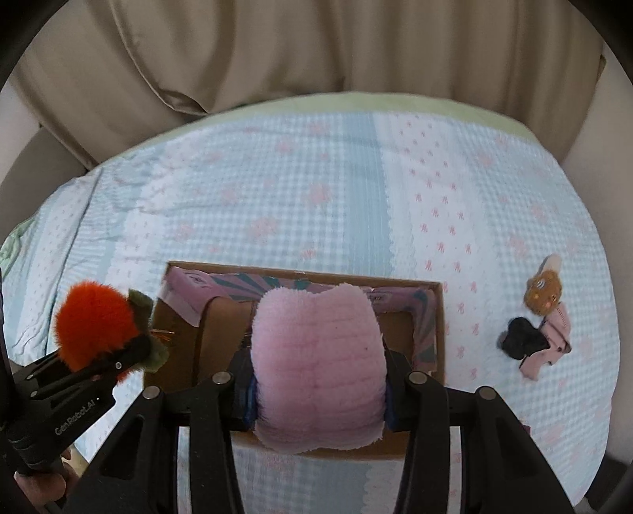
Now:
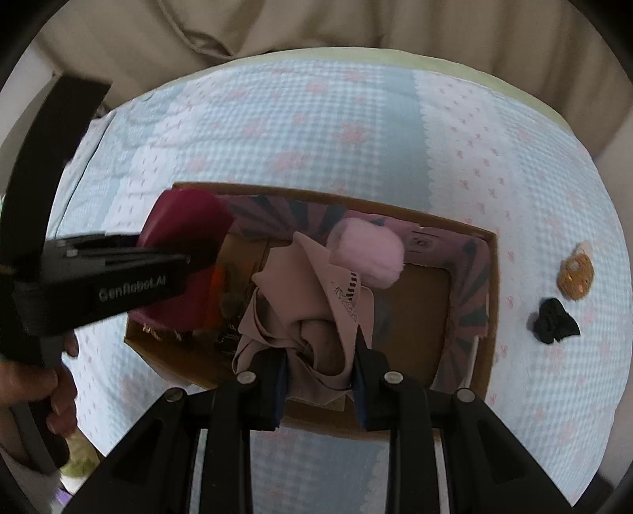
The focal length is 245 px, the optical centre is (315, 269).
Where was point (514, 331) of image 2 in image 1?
[482, 355]
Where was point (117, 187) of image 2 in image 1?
[113, 249]
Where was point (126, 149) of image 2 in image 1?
[117, 211]
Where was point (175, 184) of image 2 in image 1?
[168, 261]
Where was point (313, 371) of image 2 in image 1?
moved
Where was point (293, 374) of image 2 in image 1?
moved
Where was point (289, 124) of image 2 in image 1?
[262, 189]
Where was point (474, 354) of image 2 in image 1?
hidden
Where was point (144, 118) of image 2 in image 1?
[131, 178]
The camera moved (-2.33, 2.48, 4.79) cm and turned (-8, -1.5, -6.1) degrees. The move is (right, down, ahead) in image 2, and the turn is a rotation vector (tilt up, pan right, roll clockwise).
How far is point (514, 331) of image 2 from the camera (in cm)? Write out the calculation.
In image 1: (482, 355)
Lens distortion: too large to triangulate
Depth by eye ~ 21.1 cm
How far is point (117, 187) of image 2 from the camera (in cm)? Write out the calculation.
In image 1: (113, 249)
Lens distortion: too large to triangulate
Depth by eye ~ 37.4 cm
